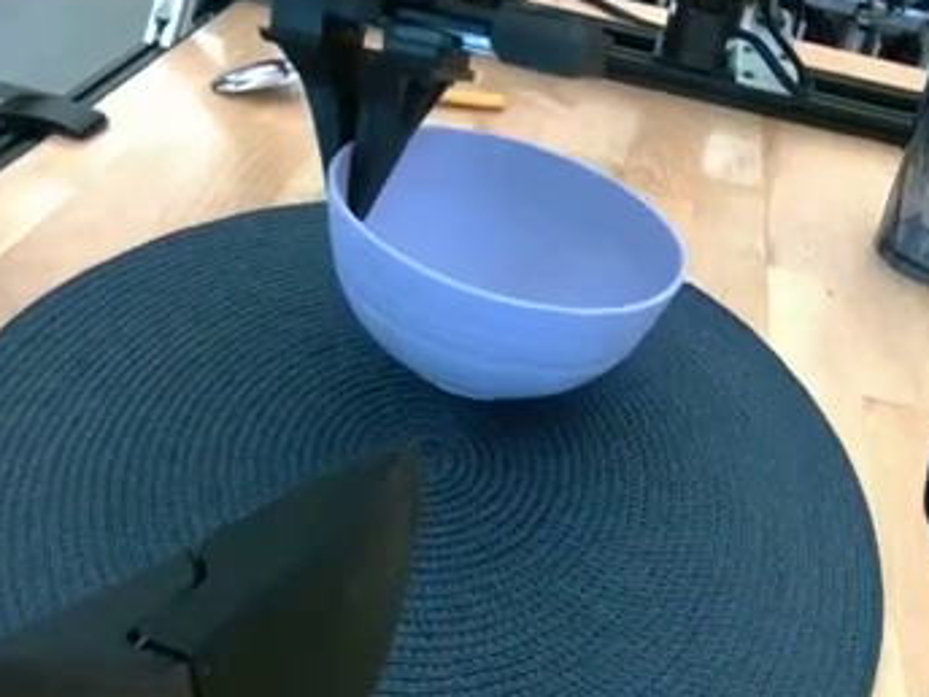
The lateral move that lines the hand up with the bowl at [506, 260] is 2 inches left.
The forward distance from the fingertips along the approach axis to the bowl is 12 inches.
